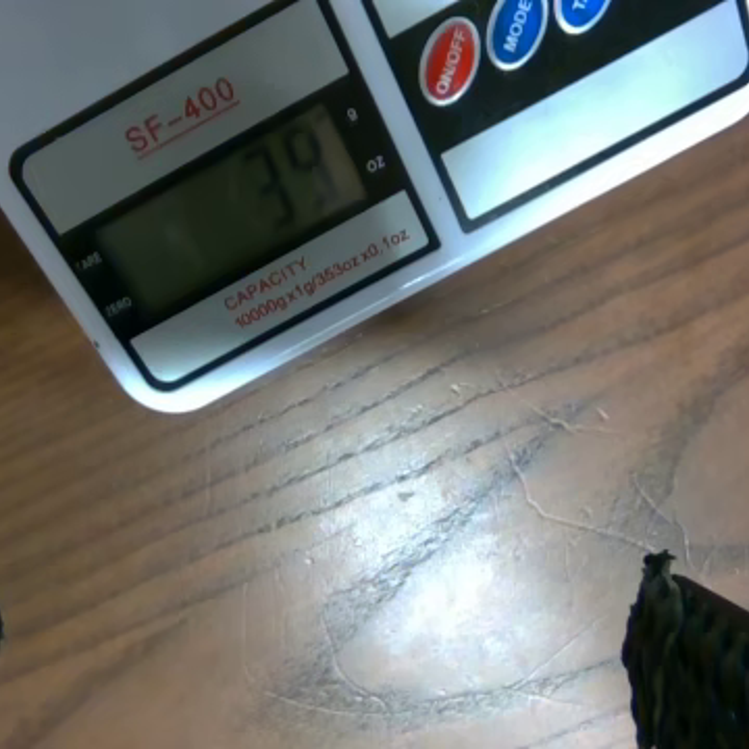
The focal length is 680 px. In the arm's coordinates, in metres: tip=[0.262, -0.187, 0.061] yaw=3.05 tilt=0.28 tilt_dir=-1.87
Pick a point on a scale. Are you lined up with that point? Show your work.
Scale: pixel (254, 159)
Spot straight below the gripper: (295, 456)
Gap right in the picture ≈ -0.008 m
Gap up in the picture ≈ 0.068 m
Picture right, in the arm's axes = (cos(yaw), sin(yaw)) = (cos(3.05), sin(3.05)) = (-0.996, 0.091)
Picture up, in the arm's axes = (-sin(yaw), cos(yaw)) = (-0.091, -0.996)
Move = gap right × picture right + gap up × picture up = -0.008 × (-0.996, 0.091) + 0.068 × (-0.091, -0.996) = (0.002, -0.068) m
New position = tip + move = (0.262, -0.187) + (0.002, -0.068) = (0.264, -0.255) m
Length of the move = √(0.002² + (-0.068)²) = 0.068 m
Lined up (within 0.02 m)? 0.068 ≥ 0.02, so no
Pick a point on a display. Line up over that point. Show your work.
Display: pixel (202, 229)
Spot straight below the gripper: (295, 456)
Gap right in the picture ≈ -0.019 m
Gap up in the picture ≈ 0.053 m
Picture right, in the arm's axes = (cos(yaw), sin(yaw)) = (cos(3.05), sin(3.05)) = (-0.996, 0.091)
Picture up, in the arm's axes = (-sin(yaw), cos(yaw)) = (-0.091, -0.996)
Move = gap right × picture right + gap up × picture up = -0.019 × (-0.996, 0.091) + 0.053 × (-0.091, -0.996) = (0.014, -0.055) m
New position = tip + move = (0.262, -0.187) + (0.014, -0.055) = (0.276, -0.242) m
Length of the move = √(0.014² + (-0.055)²) = 0.057 m
Already lined up (within 0.02 m)? 0.057 ≥ 0.02, so no
